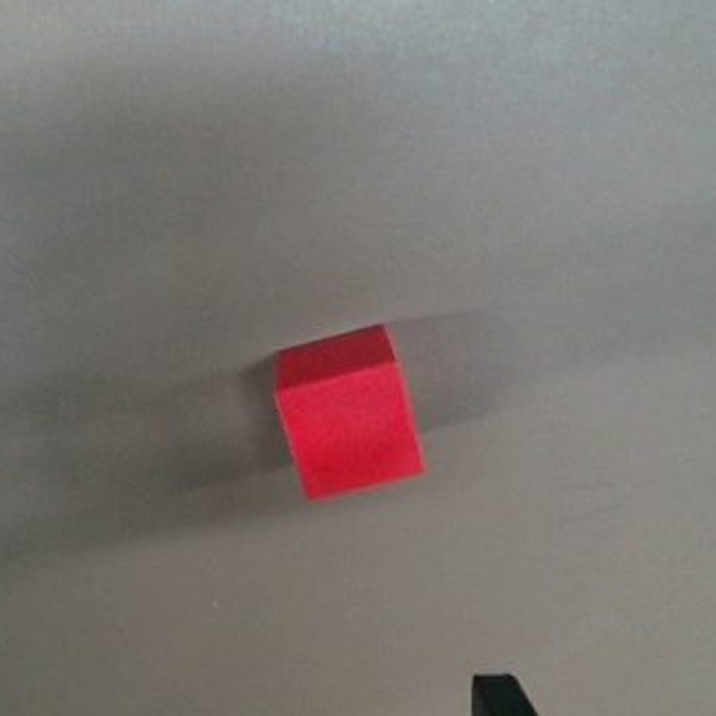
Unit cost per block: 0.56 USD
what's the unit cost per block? 0.56 USD
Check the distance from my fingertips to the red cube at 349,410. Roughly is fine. approximately 10 centimeters
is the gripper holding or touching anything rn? no, nothing
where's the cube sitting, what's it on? The cube is on a plain grey surface.
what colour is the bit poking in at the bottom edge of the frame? black
